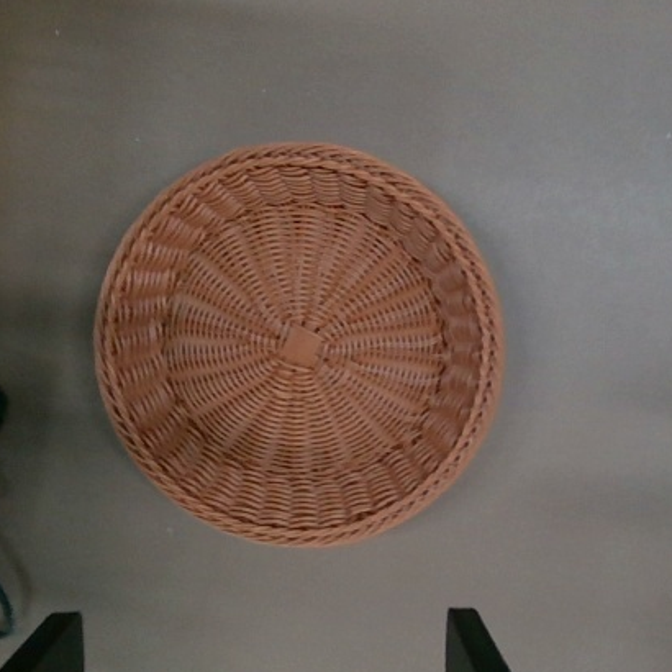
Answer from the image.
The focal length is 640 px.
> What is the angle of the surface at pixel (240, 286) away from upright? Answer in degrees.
Roughly 88 deg
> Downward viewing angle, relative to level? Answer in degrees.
Roughly 81 deg
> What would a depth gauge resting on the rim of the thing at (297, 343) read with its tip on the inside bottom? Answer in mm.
Roughly 48 millimeters
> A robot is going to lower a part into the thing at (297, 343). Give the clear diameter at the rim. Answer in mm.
Roughly 273 millimeters
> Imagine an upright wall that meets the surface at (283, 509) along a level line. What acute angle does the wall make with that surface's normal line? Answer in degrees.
Roughly 56 deg
